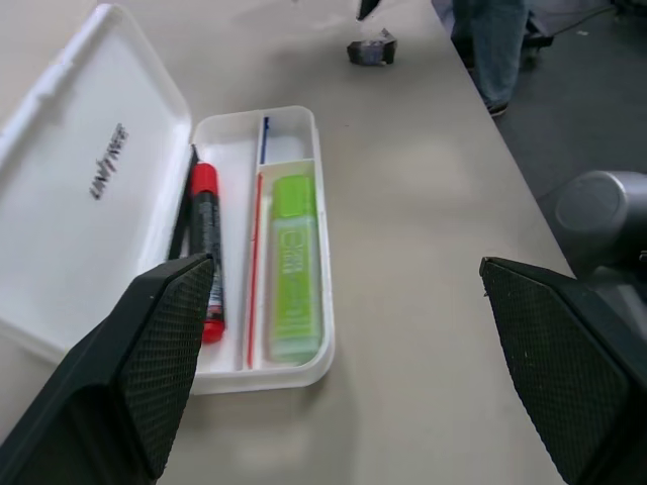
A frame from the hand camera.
From this vantage point, how far off is point (x=248, y=115) in cm? Format: JSON
Answer: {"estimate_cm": 28.6}
Depth of point (x=171, y=162) from the viewer in cm? Format: JSON
Answer: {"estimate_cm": 25.4}
Could you work out the distance between point (x=283, y=122) and point (x=21, y=119) in cm? Format: JSON
Answer: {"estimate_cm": 17.1}
Could you estimate how far point (x=21, y=119) is from the camera in cm? Format: JSON
Answer: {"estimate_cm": 14.6}
How far into the scene is point (x=300, y=343), counting from the camera in cm? Format: JSON
Answer: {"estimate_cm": 17.9}
If I'm looking through this camera, how far away is point (x=283, y=122) in cm? Format: JSON
Answer: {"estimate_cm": 29.0}
does point (x=137, y=200) sit closer to the lens than point (x=246, y=155) does
Format: JSON
Answer: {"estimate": true}
Kindly provide the distance between point (x=300, y=343) and point (x=171, y=162). Report lengths in cm. Format: JSON
Answer: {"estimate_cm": 15.0}
